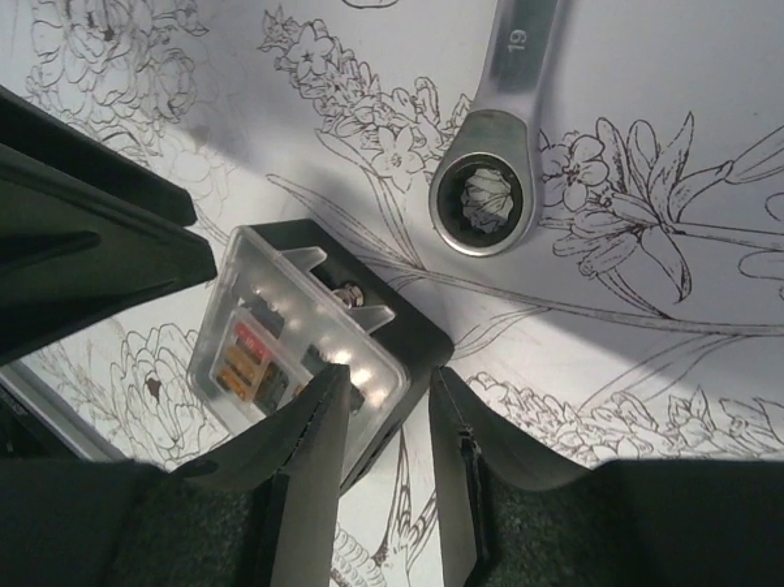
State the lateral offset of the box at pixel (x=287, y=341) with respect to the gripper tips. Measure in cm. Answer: 3.4 to the left
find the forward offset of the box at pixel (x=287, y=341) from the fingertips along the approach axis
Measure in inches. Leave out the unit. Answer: 1.1
